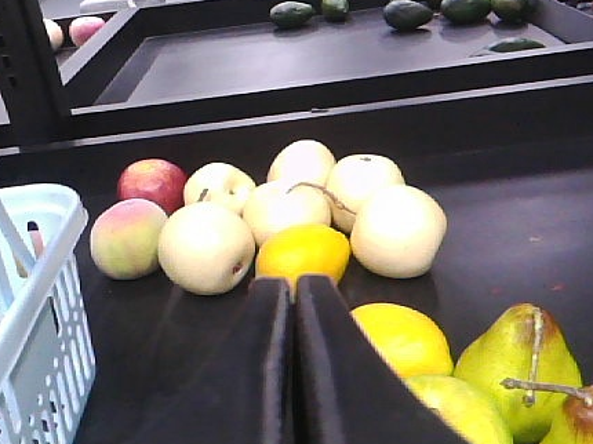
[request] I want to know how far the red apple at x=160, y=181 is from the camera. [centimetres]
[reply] 72
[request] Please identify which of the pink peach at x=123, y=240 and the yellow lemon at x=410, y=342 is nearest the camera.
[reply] yellow lemon
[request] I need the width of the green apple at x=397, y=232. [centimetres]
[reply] 7
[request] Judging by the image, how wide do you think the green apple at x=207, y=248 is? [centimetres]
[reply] 8
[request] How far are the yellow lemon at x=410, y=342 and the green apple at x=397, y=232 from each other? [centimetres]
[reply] 14
